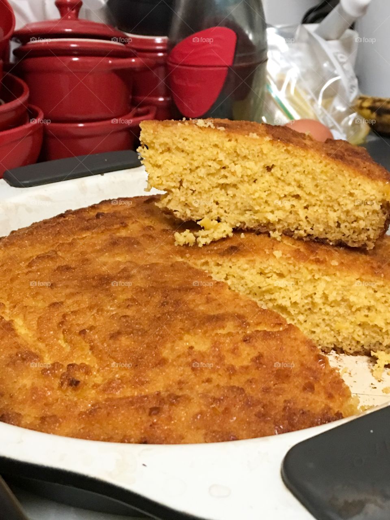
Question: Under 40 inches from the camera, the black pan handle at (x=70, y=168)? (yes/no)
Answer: yes

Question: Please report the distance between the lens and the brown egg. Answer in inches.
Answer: Relative to the camera, the brown egg sits at a depth of 23.8 inches.

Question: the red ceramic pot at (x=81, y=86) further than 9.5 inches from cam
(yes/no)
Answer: yes

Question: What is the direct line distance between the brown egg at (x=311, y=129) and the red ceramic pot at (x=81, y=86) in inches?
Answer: The 3D distance between the brown egg at (x=311, y=129) and the red ceramic pot at (x=81, y=86) comes to 8.3 inches.

